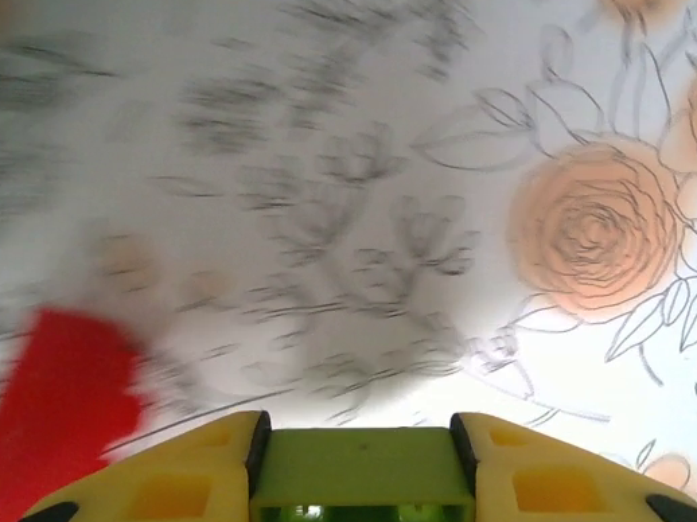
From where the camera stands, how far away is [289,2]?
10.9cm

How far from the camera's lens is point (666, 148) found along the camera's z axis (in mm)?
114

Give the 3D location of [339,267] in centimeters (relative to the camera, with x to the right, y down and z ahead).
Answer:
(-0.2, 0.1, 12.0)

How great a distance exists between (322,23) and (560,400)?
0.335ft

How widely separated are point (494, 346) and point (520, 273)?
0.018m

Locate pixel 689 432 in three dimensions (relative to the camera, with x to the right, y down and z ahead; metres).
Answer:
(0.083, 0.041, 0.126)

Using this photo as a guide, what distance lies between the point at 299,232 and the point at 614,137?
7.3cm

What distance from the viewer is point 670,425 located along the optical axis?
4.95 inches

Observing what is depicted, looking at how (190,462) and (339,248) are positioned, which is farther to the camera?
(339,248)

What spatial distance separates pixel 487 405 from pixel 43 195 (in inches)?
4.49

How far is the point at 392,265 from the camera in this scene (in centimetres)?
12.0

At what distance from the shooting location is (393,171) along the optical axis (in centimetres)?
11.6

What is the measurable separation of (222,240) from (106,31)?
0.168 feet

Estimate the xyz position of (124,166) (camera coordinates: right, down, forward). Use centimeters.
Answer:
(-5.0, -2.1, 11.6)

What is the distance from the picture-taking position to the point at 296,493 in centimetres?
7.1

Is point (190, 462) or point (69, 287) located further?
point (69, 287)

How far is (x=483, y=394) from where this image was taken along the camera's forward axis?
0.125 metres

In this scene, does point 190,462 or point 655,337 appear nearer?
point 190,462

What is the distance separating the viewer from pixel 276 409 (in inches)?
4.99

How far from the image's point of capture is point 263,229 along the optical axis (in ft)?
0.389

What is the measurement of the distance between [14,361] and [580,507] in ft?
0.409
